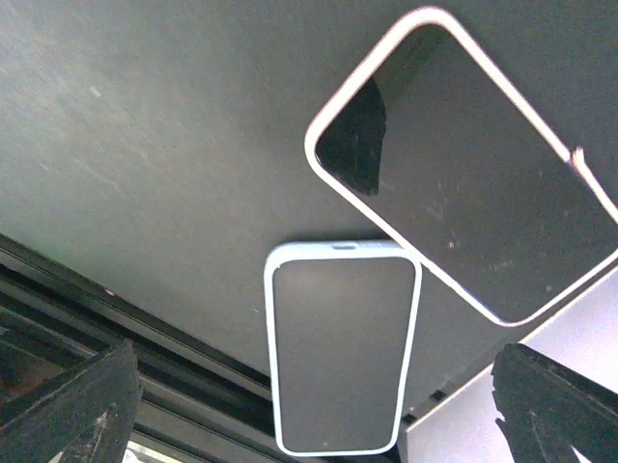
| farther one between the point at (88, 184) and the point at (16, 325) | The point at (16, 325). |
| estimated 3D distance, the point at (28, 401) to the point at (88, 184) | 0.134 m. |
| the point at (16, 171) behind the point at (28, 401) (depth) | 0.108 m. |
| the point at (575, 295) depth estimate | 0.214 m. |
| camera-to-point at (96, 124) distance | 0.163 m. |
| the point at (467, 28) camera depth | 0.149 m. |
